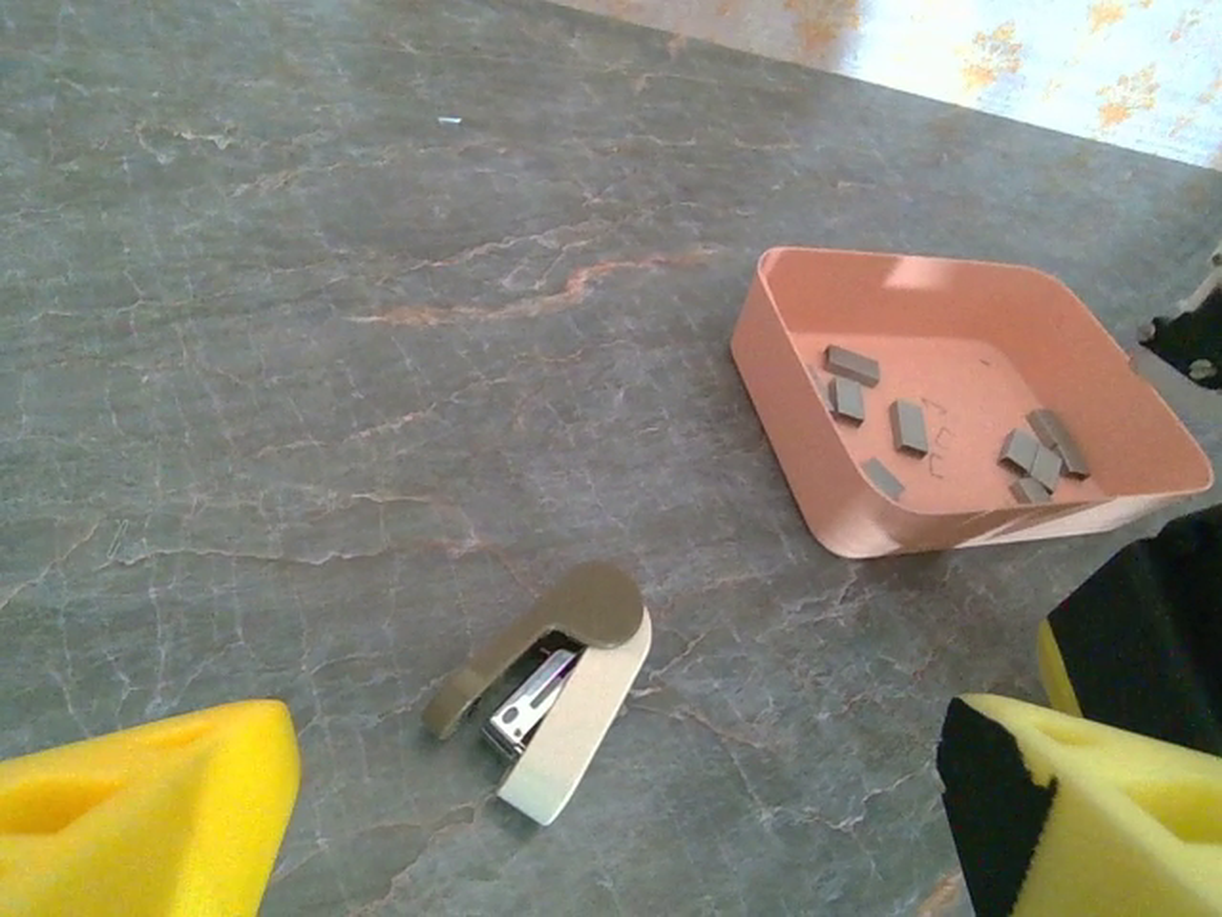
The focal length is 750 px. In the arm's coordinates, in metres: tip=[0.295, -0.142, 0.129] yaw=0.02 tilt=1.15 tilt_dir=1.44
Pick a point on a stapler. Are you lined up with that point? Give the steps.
Stapler: pixel (569, 703)
Spot straight below the gripper: (460, 894)
Gap right in the picture: about 0.019 m
Gap up in the picture: about 0.041 m
Picture right, in the arm's axes = (cos(yaw), sin(yaw)) = (cos(0.02), sin(0.02)) = (1.000, 0.020)
Picture up, in the arm's axes = (-sin(yaw), cos(yaw)) = (-0.020, 1.000)
Move = gap right * picture right + gap up * picture up = 0.019 * (1.000, 0.020) + 0.041 * (-0.020, 1.000) = (0.018, 0.041) m
Goal = tip + move = (0.295, -0.142) + (0.018, 0.041) = (0.313, -0.101) m
Length of the move = sqrt(0.018^2 + 0.041^2) = 0.045 m
Lined up (within 0.02 m)? 0.045 >= 0.02, so no
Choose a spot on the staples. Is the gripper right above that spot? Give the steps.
Staples: pixel (913, 423)
Spot straight below the gripper: (460, 894)
Gap right in the picture: about 0.172 m
Gap up in the picture: about 0.188 m
Picture right, in the arm's axes = (cos(yaw), sin(yaw)) = (cos(0.02), sin(0.02)) = (1.000, 0.020)
Picture up, in the arm's axes = (-sin(yaw), cos(yaw)) = (-0.020, 1.000)
Move = gap right * picture right + gap up * picture up = 0.172 * (1.000, 0.020) + 0.188 * (-0.020, 1.000) = (0.168, 0.191) m
Goal = tip + move = (0.295, -0.142) + (0.168, 0.191) = (0.463, 0.049) m
Length of the move = sqrt(0.168^2 + 0.191^2) = 0.254 m
Lined up (within 0.02 m)? 0.254 >= 0.02, so no
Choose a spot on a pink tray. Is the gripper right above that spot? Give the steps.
Pink tray: pixel (787, 438)
Spot straight below the gripper: (460, 894)
Gap right in the picture: about 0.102 m
Gap up in the picture: about 0.155 m
Picture right, in the arm's axes = (cos(yaw), sin(yaw)) = (cos(0.02), sin(0.02)) = (1.000, 0.020)
Picture up, in the arm's axes = (-sin(yaw), cos(yaw)) = (-0.020, 1.000)
Move = gap right * picture right + gap up * picture up = 0.102 * (1.000, 0.020) + 0.155 * (-0.020, 1.000) = (0.099, 0.157) m
Goal = tip + move = (0.295, -0.142) + (0.099, 0.157) = (0.394, 0.015) m
Length of the move = sqrt(0.099^2 + 0.157^2) = 0.186 m
Lined up (within 0.02 m)? 0.186 >= 0.02, so no
